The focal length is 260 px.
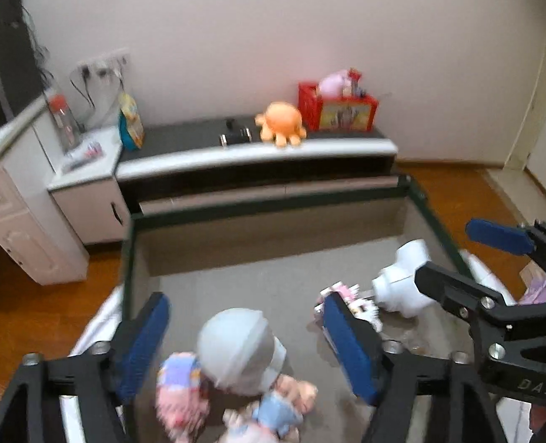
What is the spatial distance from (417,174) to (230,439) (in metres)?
1.913

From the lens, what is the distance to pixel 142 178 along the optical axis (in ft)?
2.676

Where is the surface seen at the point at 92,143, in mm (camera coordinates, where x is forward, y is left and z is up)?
(809, 704, 318)

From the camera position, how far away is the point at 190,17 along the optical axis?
2.377ft

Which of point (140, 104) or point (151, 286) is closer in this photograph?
point (151, 286)

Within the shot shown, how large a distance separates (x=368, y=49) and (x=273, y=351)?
134.4cm

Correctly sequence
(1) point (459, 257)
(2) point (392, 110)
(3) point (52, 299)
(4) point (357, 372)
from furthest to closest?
1. (2) point (392, 110)
2. (3) point (52, 299)
3. (1) point (459, 257)
4. (4) point (357, 372)

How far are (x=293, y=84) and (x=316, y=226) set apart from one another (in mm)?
1047

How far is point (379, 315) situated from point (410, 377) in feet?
0.491

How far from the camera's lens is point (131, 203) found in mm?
876

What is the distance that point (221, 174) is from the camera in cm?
91.2

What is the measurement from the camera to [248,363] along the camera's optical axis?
12.3 cm

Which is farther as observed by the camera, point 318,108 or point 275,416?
point 318,108

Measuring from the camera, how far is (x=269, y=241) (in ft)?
0.747

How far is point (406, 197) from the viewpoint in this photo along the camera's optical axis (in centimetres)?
24.8

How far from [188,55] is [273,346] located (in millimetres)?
1076

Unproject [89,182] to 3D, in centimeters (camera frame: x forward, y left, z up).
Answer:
(72.0, 62.6, 14.1)

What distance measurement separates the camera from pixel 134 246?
7.08 inches

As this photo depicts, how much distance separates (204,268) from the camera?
22.1cm

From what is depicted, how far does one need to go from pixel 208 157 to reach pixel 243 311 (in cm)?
79.7

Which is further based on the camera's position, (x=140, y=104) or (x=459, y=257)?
(x=140, y=104)

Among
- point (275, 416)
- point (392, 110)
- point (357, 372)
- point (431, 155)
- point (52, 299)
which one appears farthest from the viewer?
point (431, 155)

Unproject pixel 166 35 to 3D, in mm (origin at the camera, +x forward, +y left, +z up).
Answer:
(748, 387, 735)
